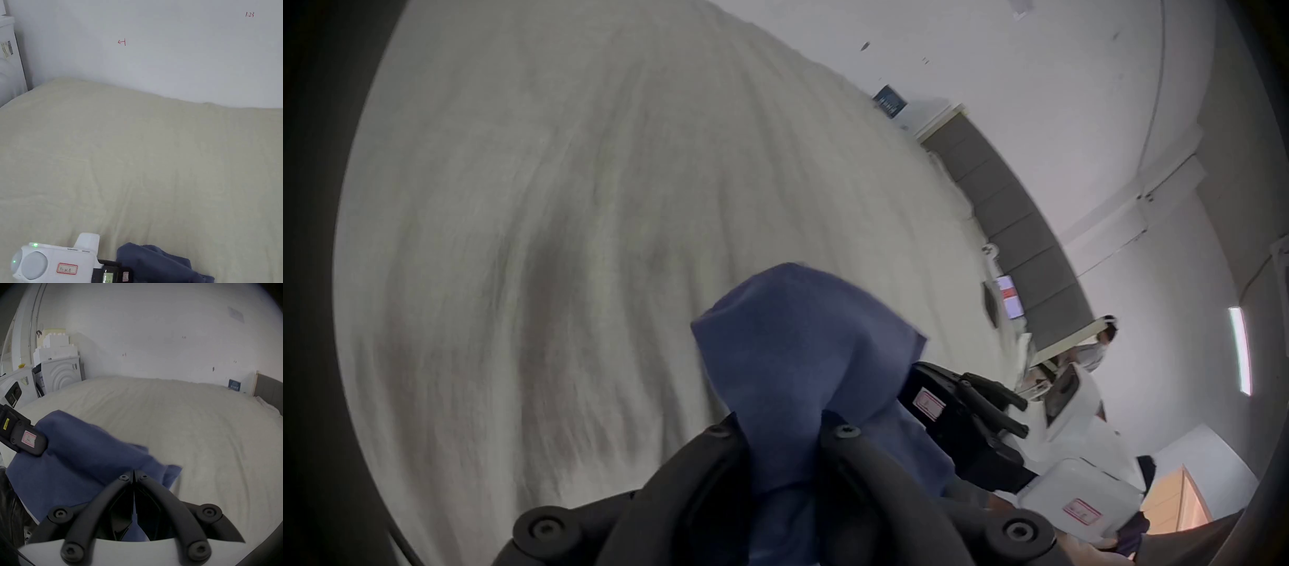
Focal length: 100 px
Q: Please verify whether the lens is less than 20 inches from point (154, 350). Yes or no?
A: no
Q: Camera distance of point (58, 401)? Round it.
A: 17 inches
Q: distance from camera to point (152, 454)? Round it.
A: 7 inches
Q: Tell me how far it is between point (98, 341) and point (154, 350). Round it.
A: 28 inches
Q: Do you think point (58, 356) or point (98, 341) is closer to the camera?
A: point (58, 356)
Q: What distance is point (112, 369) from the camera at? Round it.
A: 44 inches
